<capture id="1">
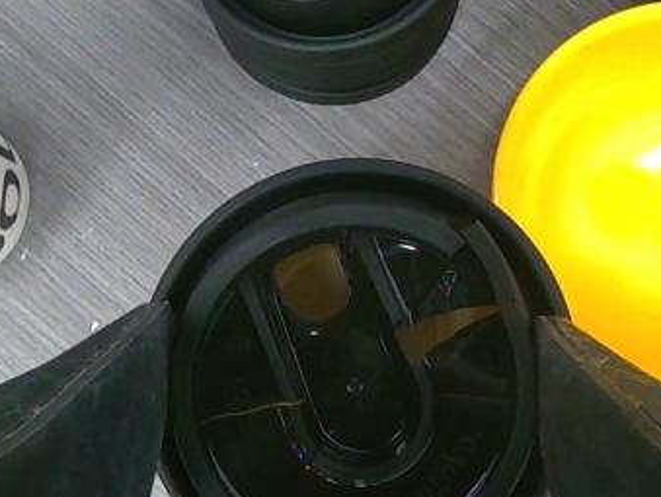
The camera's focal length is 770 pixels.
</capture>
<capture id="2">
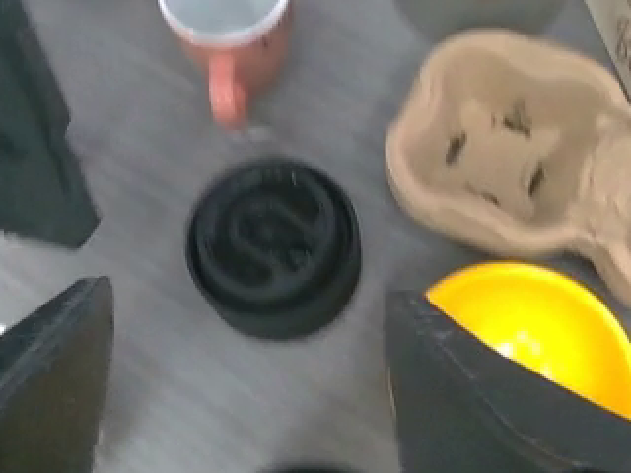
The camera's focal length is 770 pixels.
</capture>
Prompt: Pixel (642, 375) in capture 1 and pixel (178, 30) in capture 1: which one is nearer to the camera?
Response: pixel (642, 375) in capture 1

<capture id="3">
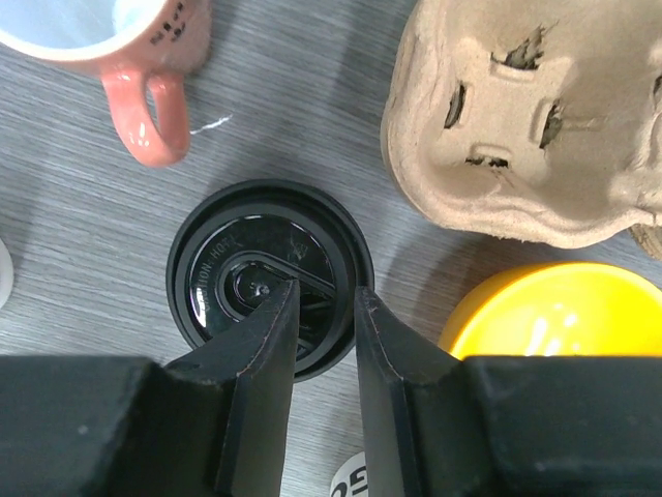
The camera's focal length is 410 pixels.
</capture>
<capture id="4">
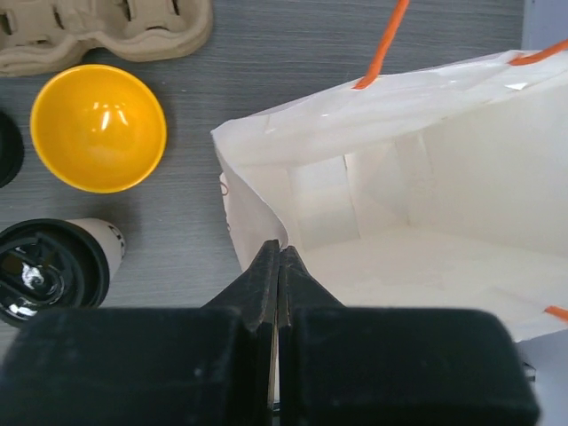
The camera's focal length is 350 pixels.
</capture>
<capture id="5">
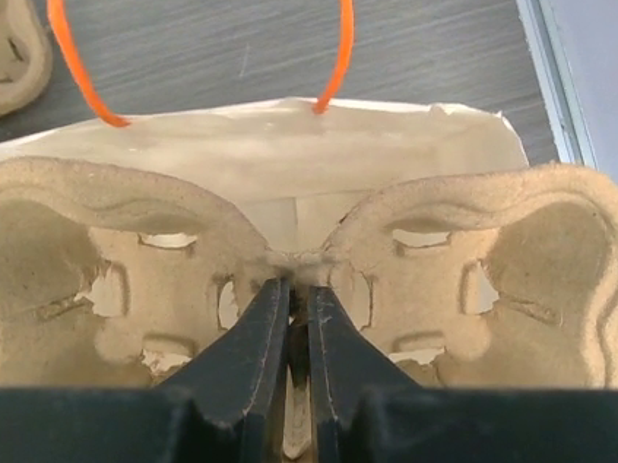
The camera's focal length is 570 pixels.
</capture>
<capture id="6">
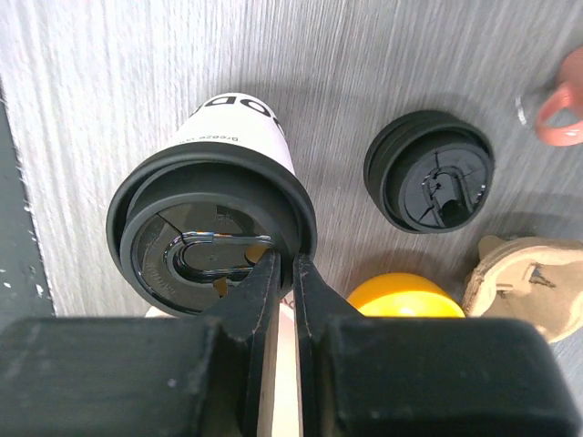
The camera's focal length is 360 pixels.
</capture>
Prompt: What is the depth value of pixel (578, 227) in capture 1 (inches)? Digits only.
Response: 9.4

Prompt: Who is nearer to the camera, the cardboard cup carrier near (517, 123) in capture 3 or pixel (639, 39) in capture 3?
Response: pixel (639, 39) in capture 3

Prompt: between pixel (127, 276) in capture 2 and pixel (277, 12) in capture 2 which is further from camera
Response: pixel (127, 276) in capture 2

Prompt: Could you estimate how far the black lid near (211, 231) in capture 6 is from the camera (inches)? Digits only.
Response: 5.6

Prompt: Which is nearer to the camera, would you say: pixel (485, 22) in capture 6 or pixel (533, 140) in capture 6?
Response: pixel (485, 22) in capture 6

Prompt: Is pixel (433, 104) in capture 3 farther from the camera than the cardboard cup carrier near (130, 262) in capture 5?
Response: No.

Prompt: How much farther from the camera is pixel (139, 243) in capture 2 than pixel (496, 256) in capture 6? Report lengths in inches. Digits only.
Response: 6.4

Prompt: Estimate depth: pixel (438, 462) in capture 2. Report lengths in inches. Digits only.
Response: 4.2

